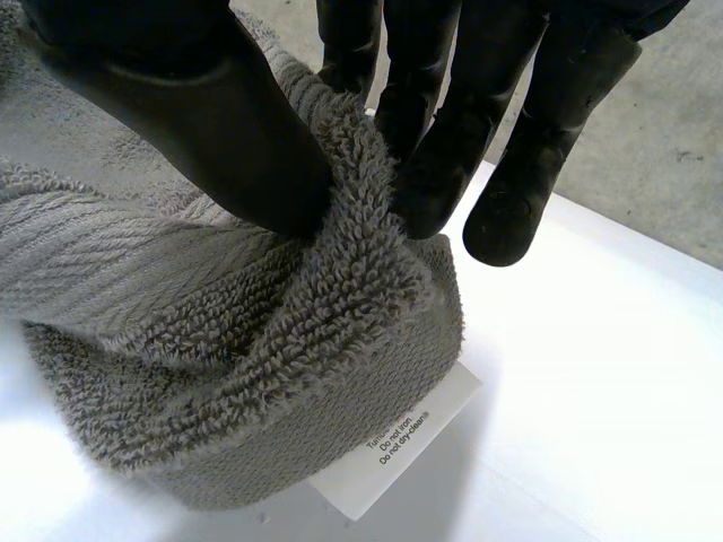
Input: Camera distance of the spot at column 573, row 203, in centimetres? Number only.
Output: 59.5
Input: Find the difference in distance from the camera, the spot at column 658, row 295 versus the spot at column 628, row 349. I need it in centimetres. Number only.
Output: 8.2
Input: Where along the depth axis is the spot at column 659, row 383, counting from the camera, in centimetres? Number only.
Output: 35.9
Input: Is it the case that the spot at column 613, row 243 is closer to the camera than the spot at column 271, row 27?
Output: Yes
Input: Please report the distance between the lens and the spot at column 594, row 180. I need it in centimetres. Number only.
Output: 59.8
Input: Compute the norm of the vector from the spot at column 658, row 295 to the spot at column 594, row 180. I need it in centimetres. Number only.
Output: 20.0
